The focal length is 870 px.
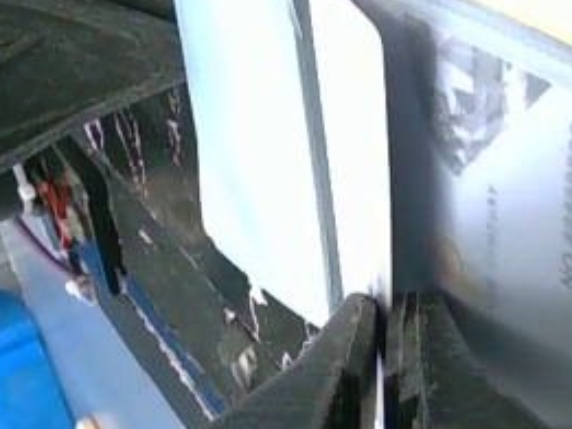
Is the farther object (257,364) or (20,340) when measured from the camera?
(20,340)

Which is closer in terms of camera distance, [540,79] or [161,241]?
[540,79]

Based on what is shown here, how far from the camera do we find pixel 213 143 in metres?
0.208

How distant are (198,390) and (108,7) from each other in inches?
7.89

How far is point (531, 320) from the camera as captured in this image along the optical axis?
12.2 centimetres

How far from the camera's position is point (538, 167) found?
0.110 m

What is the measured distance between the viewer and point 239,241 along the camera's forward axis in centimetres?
21.7

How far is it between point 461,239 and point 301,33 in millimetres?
52

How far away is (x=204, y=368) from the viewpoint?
341 mm

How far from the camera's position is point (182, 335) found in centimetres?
35.6

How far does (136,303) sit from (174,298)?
2.14 inches

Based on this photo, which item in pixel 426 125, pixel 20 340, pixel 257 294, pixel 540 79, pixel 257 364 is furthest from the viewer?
pixel 20 340

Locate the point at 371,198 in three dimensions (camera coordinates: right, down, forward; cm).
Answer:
(1.5, -0.3, 14.9)

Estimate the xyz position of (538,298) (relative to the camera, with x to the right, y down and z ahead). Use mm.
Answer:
(36, 12, 119)

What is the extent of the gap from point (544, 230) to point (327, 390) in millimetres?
39

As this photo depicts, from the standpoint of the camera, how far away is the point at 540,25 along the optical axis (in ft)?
0.352

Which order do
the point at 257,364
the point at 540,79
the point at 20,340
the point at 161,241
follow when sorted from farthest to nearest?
the point at 20,340, the point at 161,241, the point at 257,364, the point at 540,79

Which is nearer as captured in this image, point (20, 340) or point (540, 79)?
point (540, 79)

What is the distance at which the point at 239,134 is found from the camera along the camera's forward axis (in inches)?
7.72

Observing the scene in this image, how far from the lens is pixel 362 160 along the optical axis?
0.148 metres

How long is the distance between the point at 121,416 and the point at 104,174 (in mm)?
247

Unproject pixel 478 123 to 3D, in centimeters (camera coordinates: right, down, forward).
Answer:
(2.7, -1.3, 11.8)

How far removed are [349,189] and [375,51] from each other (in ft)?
0.126
